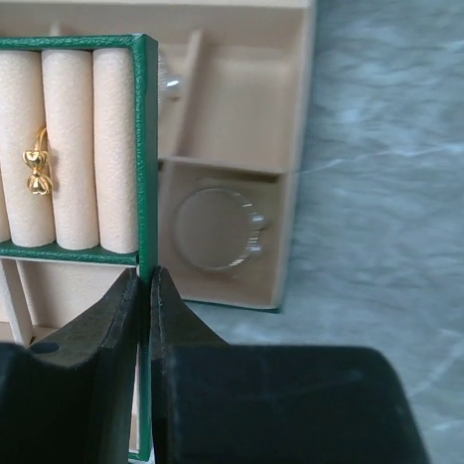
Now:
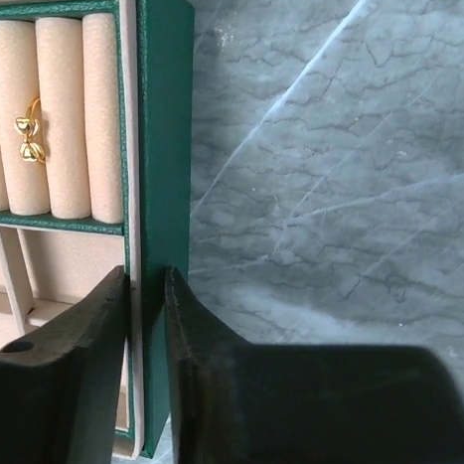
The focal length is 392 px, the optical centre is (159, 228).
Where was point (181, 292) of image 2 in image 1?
on the gripper
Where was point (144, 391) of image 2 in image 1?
moved
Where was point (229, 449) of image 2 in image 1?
on the gripper
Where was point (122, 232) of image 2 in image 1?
moved
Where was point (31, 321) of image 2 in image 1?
hidden
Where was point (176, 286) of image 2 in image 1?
on the gripper
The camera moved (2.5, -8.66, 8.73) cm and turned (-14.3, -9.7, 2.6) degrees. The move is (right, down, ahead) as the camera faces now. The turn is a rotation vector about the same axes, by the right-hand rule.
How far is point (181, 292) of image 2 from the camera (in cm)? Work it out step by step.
Match in image 1: it moves with the camera, so can't triangulate
Estimated depth ≈ 11.4 cm
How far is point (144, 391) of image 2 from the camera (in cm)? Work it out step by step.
Match in image 1: it moved, so can't triangulate
Estimated depth ≈ 14.1 cm
